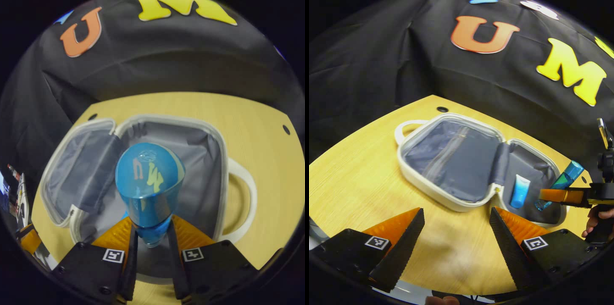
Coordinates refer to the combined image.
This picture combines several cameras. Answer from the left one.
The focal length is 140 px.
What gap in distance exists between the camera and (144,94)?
1.699 feet

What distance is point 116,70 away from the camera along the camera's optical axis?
0.392 meters

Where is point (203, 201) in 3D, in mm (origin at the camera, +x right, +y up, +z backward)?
(81, -88, -190)

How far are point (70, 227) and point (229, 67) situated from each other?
0.642m

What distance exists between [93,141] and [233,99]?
500 mm

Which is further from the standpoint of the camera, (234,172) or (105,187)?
(105,187)

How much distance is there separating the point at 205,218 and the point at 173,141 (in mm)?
184

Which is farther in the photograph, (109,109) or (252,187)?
(109,109)

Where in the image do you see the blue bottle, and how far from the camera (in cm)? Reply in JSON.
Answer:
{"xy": [149, 186], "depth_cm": 6.5}

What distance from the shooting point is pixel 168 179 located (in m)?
0.069

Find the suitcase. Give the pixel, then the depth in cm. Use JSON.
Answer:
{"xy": [201, 181], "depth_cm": 21.7}

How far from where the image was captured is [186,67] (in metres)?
0.385

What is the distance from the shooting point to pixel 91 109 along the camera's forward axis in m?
0.555

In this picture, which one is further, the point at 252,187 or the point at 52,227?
the point at 52,227

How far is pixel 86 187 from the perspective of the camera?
0.650 feet

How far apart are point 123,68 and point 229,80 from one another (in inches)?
15.49

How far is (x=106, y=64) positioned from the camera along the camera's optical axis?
0.360 meters

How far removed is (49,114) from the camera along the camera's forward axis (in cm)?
49.9

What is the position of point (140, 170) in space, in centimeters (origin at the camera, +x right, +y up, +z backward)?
(-0.6, -1.1, -7.0)
